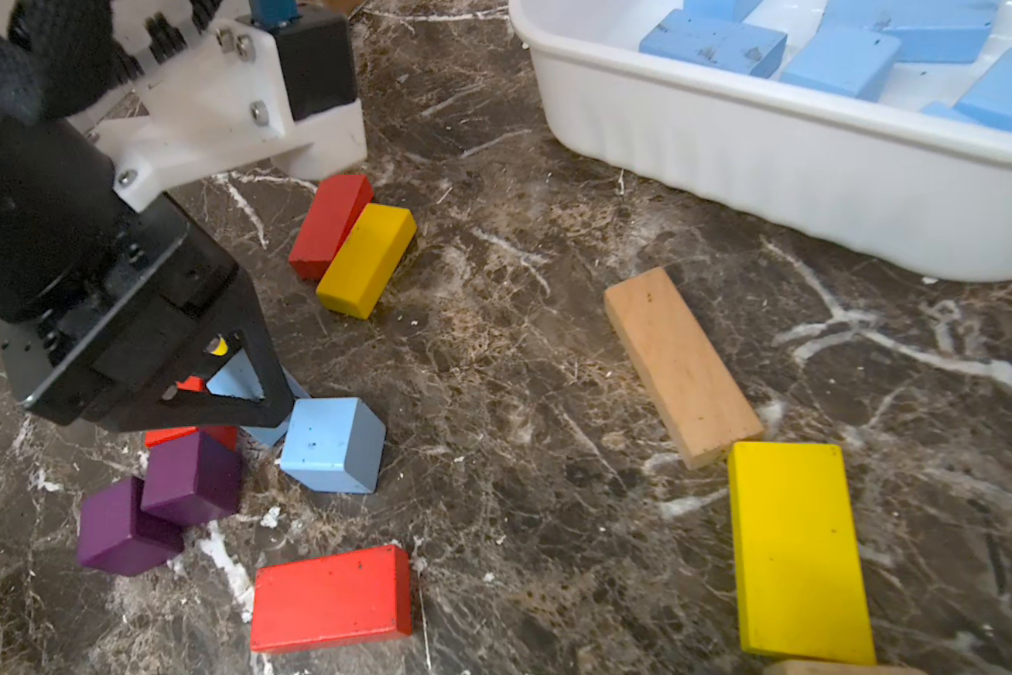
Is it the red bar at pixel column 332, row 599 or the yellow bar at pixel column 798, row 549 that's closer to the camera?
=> The yellow bar, I think.
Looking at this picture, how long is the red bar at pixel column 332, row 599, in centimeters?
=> Around 6.3 centimeters, longest side.
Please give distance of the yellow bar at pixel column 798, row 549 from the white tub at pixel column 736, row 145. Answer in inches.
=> It comes to 5.3 inches.
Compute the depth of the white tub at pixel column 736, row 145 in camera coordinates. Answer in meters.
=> Approximately 0.193 meters.
